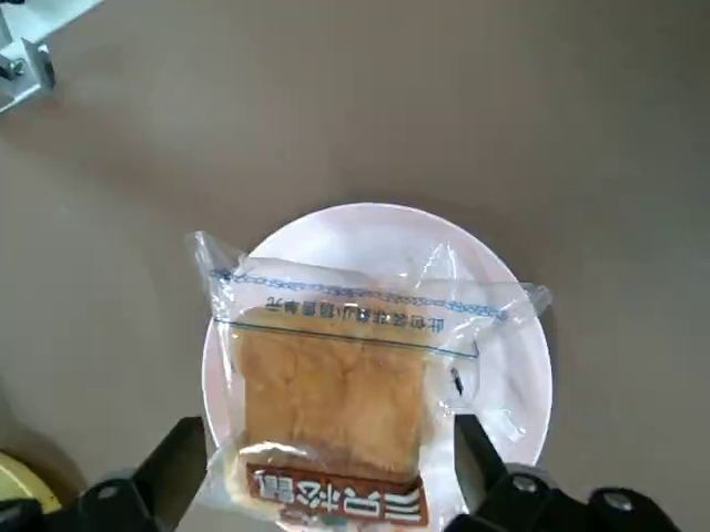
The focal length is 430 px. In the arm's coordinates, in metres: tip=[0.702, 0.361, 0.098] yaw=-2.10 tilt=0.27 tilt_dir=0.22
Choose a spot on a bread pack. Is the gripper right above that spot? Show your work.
Bread pack: at (333, 398)
Where the gripper would land: (346, 404)
Error right in the picture: about -0.005 m
Error up in the picture: about 0.001 m
Picture right, in the arm's axes = (cos(yaw), sin(yaw)) = (cos(-2.10), sin(-2.10)) = (-0.505, -0.863)
Picture up, in the arm's axes = (-sin(yaw), cos(yaw)) = (0.863, -0.505)
Move = error right * picture right + error up * picture up = -0.005 * (-0.505, -0.863) + 0.001 * (0.863, -0.505) = (0.003, 0.004) m
Goal = tip + move = (0.702, 0.361) + (0.003, 0.004) = (0.705, 0.365) m
Length of the move = sqrt(0.003^2 + 0.004^2) = 0.005 m
Lined up (within 0.02 m)? 0.005 < 0.02, so yes
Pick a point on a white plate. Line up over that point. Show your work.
White plate: at (526, 382)
Where the gripper would land: (346, 404)
Error right in the picture: about 0.079 m
Error up in the picture: about 0.001 m
Picture right, in the arm's axes = (cos(yaw), sin(yaw)) = (cos(-2.10), sin(-2.10)) = (-0.505, -0.863)
Picture up, in the arm's axes = (-sin(yaw), cos(yaw)) = (0.863, -0.505)
Move = error right * picture right + error up * picture up = 0.079 * (-0.505, -0.863) + 0.001 * (0.863, -0.505) = (-0.039, -0.069) m
Goal = tip + move = (0.702, 0.361) + (-0.039, -0.069) = (0.663, 0.292) m
Length of the move = sqrt((-0.039)^2 + (-0.069)^2) = 0.079 m
Lined up before moving (within 0.02 m)? 0.079 >= 0.02, so no
